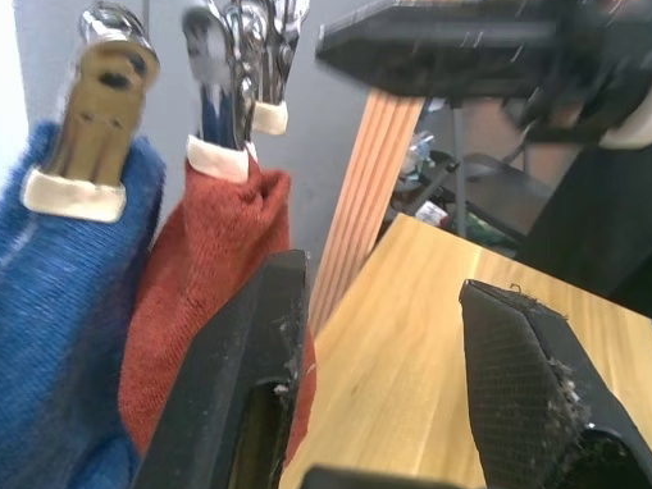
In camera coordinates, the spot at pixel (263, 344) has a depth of 2.7 in.
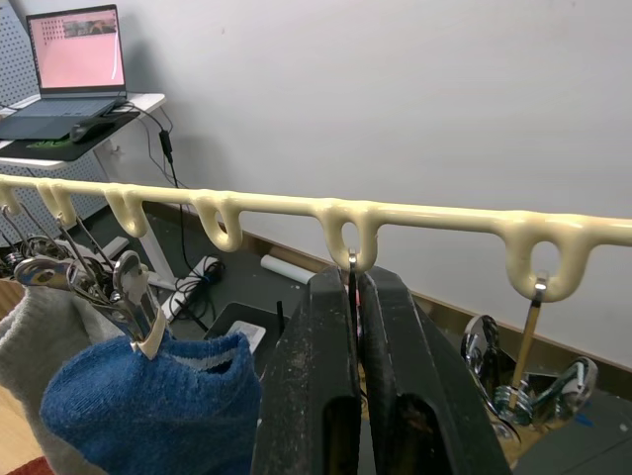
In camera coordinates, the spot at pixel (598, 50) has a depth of 21.7 in.
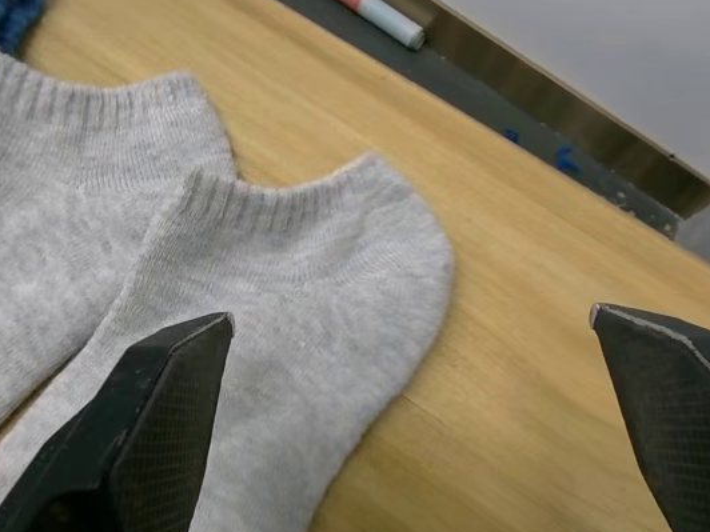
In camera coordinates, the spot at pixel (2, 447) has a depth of 4.9 in.
